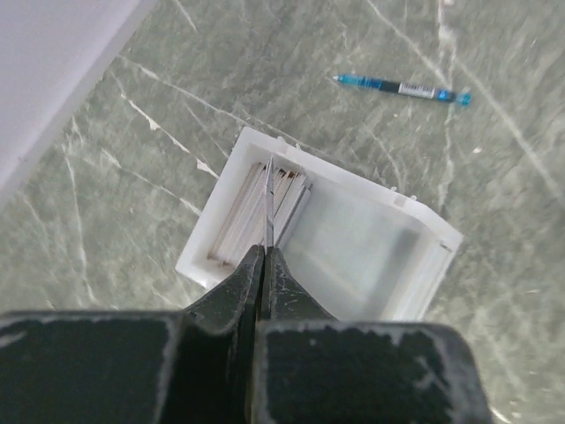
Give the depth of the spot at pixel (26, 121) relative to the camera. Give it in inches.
14.9
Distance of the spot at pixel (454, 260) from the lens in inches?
11.5
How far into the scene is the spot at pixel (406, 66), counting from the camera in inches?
12.3
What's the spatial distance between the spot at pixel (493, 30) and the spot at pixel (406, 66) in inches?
3.1
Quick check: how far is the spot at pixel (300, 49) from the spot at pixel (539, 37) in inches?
8.1
